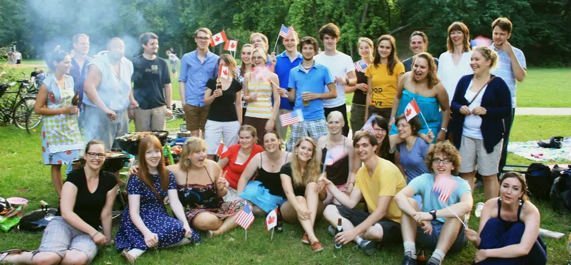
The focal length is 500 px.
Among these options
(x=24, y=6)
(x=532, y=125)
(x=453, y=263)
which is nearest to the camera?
(x=453, y=263)

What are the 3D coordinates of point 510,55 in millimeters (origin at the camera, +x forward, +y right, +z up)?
(5512, 2457, 837)

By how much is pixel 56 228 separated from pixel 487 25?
31.2 m

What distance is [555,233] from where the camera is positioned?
4.62 meters

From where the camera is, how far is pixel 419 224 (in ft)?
13.4

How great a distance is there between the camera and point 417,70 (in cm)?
515

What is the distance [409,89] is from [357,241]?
1.81 meters

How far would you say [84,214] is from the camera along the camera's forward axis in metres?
4.36

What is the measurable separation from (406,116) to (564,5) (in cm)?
3609

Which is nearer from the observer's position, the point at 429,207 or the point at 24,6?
the point at 429,207

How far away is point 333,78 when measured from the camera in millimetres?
6184

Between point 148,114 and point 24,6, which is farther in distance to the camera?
point 24,6

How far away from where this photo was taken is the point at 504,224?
150 inches

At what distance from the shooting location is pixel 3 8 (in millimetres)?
8070

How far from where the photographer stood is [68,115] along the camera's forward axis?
5.53 m

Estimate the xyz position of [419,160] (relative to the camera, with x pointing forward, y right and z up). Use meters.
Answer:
(4.99, 1.33, -0.27)

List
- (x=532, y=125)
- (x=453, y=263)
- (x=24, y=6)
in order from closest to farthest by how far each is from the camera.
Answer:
(x=453, y=263) → (x=24, y=6) → (x=532, y=125)

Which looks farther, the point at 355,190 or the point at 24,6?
the point at 24,6

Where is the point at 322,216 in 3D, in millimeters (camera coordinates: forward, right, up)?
(5145, 375, -855)

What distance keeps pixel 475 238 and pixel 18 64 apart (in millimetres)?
11925

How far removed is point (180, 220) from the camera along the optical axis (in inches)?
180

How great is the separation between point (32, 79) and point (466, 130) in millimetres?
10463

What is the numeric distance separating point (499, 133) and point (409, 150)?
2.83 ft
